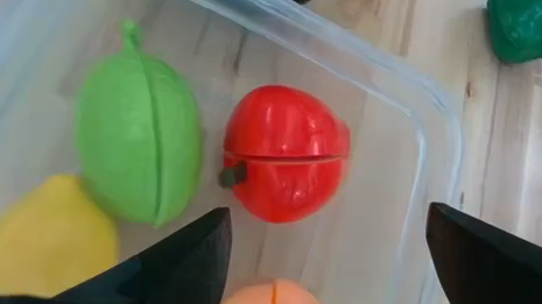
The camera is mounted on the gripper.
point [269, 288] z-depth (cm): 15.7
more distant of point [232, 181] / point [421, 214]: point [421, 214]
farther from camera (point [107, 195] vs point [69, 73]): point [69, 73]
